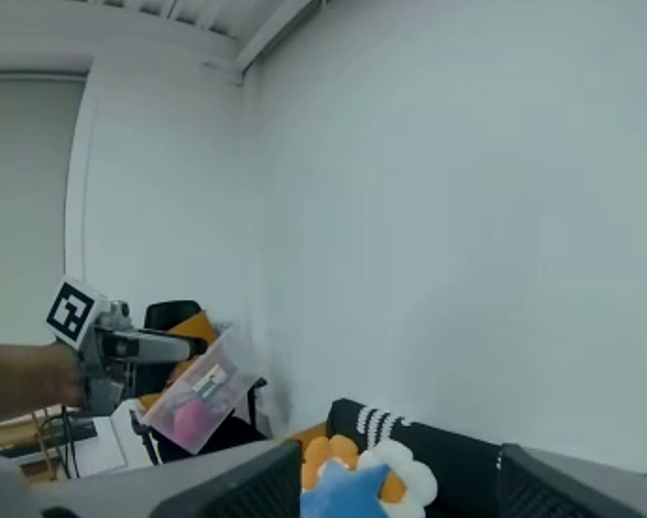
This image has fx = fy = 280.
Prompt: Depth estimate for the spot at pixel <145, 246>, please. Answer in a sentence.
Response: From where the picture was taken, the spot at pixel <145, 246> is about 1.7 m away.

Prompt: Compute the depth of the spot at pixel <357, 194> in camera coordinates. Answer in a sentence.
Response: The spot at pixel <357, 194> sits 1.2 m from the camera.

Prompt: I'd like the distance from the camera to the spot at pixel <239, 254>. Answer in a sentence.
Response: From where the picture was taken, the spot at pixel <239, 254> is about 2.0 m away.

